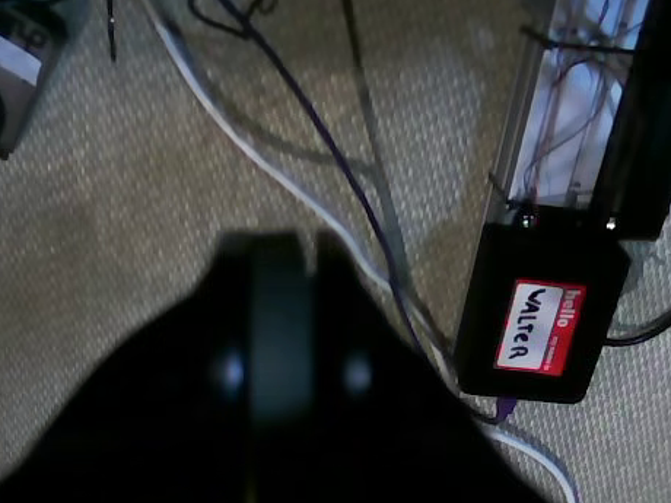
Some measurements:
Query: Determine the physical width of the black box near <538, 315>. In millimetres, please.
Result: 87 millimetres
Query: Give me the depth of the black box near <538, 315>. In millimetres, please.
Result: Estimated at 473 millimetres.
